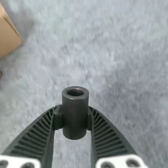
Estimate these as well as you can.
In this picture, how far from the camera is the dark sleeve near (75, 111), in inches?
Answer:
4.4 inches
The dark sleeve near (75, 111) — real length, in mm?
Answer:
42 millimetres
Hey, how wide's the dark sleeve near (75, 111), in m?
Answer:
0.021 metres
